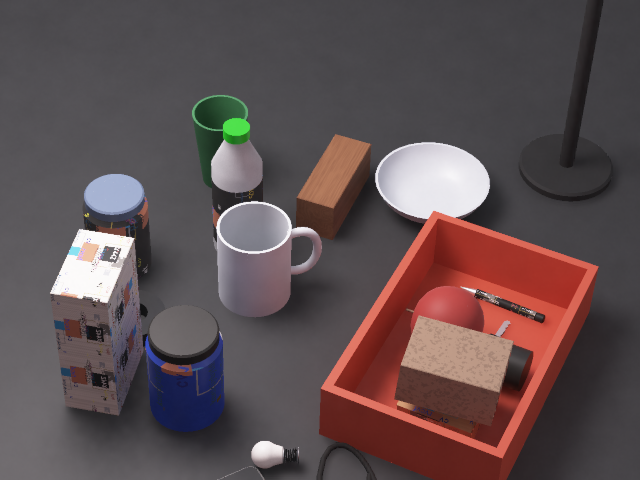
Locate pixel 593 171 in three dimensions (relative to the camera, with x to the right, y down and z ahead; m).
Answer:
(0.341, -0.085, 1.966)

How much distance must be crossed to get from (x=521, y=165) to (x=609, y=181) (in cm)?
11.0

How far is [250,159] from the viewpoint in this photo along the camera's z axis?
69.72 inches

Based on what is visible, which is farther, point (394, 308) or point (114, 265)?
point (394, 308)

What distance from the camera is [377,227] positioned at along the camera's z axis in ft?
6.251

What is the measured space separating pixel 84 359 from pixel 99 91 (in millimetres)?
549

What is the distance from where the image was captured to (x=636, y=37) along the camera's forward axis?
2.189 meters

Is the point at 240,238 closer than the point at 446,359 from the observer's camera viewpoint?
No

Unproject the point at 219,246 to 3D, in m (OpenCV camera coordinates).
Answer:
(-0.112, 0.007, 1.751)

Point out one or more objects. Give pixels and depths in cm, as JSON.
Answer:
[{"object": "box", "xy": [453, 370], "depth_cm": 161.0}, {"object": "pen", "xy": [506, 304], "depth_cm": 180.2}]

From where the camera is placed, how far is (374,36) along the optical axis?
217.6cm

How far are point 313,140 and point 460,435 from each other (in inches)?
22.05

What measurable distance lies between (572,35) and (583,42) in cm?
35.9

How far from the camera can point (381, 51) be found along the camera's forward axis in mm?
2153

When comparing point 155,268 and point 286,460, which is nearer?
point 286,460

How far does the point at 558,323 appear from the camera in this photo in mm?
1796

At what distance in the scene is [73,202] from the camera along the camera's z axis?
192.4 cm

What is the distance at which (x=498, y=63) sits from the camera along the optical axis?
7.021ft
